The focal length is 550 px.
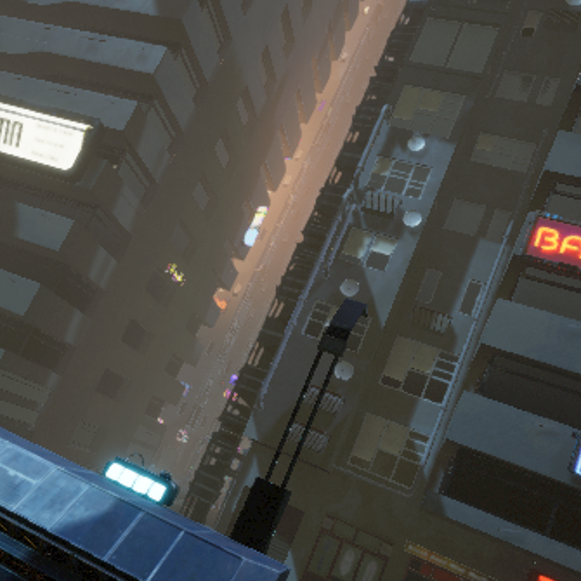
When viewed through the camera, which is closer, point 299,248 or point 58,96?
point 299,248

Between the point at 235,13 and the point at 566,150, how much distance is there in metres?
19.4

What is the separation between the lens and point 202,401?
49.7m

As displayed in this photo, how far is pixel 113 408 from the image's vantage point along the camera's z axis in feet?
97.3

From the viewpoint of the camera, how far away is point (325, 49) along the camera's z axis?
43552mm

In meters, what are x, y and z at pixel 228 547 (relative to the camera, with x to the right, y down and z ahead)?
(-0.88, 3.60, 7.30)

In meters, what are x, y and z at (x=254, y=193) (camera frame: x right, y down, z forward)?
(-2.60, -6.35, 39.04)

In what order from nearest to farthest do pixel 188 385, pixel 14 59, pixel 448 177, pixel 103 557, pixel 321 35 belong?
pixel 103 557, pixel 448 177, pixel 14 59, pixel 321 35, pixel 188 385

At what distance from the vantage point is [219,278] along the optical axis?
38.1 metres

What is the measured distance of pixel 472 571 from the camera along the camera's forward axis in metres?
16.3

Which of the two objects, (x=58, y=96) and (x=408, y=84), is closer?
(x=408, y=84)

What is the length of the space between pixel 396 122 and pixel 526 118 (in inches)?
200

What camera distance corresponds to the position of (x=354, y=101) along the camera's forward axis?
65668 mm

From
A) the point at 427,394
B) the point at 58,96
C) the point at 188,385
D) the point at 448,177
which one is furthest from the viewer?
the point at 188,385

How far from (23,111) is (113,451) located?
1807 centimetres

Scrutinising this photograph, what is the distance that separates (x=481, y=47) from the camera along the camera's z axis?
22.6 metres

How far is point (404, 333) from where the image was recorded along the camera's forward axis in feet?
65.3

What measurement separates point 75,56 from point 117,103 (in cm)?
386

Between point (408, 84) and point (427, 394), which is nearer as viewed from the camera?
point (427, 394)

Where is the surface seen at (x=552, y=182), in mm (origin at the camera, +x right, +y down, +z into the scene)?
(8231, -3247, 18600)

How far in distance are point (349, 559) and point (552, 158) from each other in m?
14.3

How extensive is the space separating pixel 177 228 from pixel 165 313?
4.90 meters

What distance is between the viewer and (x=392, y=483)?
58.6 feet
